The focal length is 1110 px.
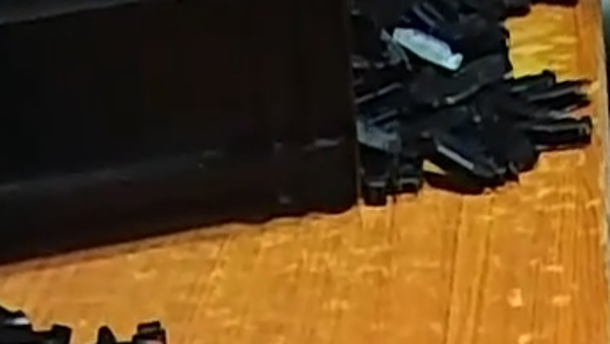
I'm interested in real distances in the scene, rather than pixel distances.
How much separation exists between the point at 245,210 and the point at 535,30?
283 millimetres

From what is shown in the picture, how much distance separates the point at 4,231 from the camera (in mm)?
628

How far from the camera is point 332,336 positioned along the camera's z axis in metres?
0.567

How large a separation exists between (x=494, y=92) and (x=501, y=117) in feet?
0.064

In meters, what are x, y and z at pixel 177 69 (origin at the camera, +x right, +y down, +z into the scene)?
(-0.067, -0.054, 0.599)

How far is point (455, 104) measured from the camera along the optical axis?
26.92 inches

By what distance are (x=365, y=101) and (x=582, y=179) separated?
0.140 m

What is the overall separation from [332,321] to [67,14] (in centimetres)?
20.1

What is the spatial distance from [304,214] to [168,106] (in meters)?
0.100

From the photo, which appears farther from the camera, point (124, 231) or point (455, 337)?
point (124, 231)

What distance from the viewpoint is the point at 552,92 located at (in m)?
0.711

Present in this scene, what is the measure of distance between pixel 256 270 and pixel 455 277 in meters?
0.111

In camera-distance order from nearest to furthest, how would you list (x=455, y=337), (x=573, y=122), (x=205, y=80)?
(x=455, y=337), (x=205, y=80), (x=573, y=122)

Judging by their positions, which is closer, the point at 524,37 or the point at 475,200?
the point at 475,200

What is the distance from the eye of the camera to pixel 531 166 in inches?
26.14

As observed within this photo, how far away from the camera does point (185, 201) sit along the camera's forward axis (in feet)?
2.077

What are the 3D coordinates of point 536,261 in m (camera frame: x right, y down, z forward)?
(0.127, 0.049, 0.598)

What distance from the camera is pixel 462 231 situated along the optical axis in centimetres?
62.6

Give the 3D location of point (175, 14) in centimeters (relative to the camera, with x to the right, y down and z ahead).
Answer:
(-6.4, -7.8, 56.3)

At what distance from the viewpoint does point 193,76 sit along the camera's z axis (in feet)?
1.992

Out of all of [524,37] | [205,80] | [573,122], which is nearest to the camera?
[205,80]

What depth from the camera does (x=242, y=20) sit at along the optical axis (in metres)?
0.576

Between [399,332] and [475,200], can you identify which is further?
[475,200]
